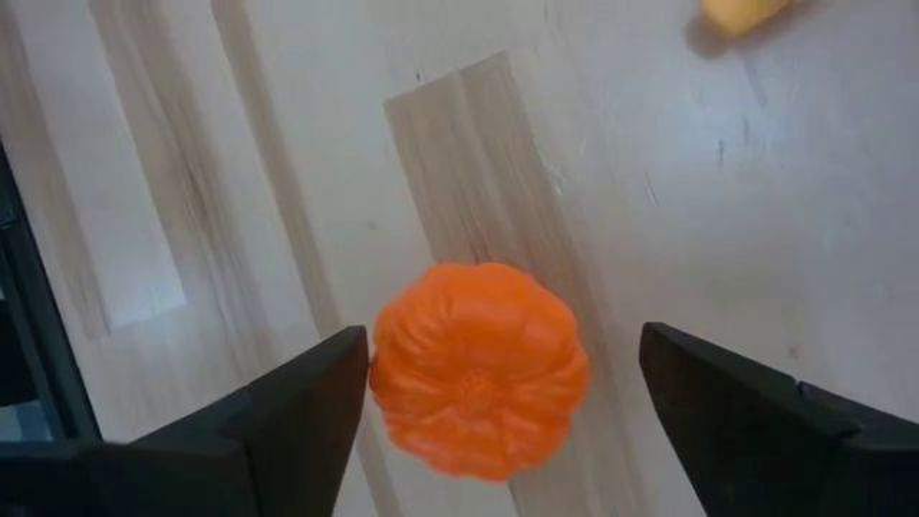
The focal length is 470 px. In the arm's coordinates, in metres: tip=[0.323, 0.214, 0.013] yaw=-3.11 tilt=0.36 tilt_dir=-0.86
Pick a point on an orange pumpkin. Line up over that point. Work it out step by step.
Orange pumpkin: pixel (481, 369)
Going straight down, the gripper lands at: (507, 341)
Gap right in the picture ≈ -0.003 m
Gap up in the picture ≈ -0.004 m
Picture right, in the arm's axes = (cos(yaw), sin(yaw)) = (cos(-3.11), sin(-3.11)) = (-1.000, -0.032)
Picture up, in the arm's axes = (-sin(yaw), cos(yaw)) = (0.032, -1.000)
Move = gap right × picture right + gap up × picture up = -0.003 × (-1.000, -0.032) + (-0.004) × (0.032, -1.000) = (0.003, 0.004) m
Goal = tip + move = (0.323, 0.214) + (0.003, 0.004) = (0.326, 0.218) m
Length of the move = √(0.003² + 0.004²) = 0.005 m
Lined up before moving (within 0.02 m)? 0.005 < 0.02, so yes
